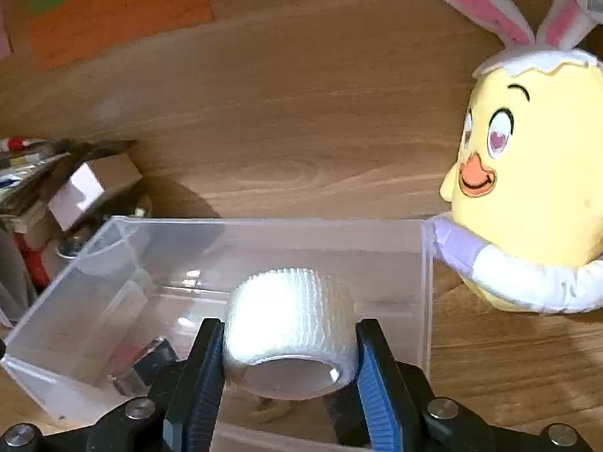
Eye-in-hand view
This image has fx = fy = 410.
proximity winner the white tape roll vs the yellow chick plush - the white tape roll
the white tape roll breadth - 0.035 m
